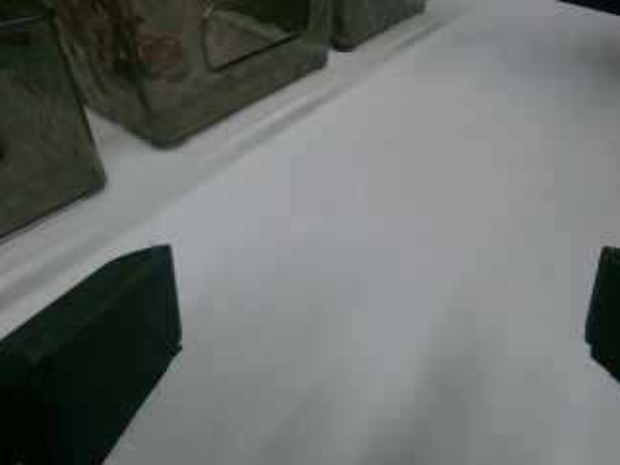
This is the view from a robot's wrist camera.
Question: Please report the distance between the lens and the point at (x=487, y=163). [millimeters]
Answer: 234

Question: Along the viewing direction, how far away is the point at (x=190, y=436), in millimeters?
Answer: 129

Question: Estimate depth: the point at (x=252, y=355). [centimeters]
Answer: 15

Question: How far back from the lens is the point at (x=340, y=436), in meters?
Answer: 0.13

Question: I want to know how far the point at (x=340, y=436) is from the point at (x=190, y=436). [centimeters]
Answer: 5

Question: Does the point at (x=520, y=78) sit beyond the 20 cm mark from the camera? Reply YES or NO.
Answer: YES

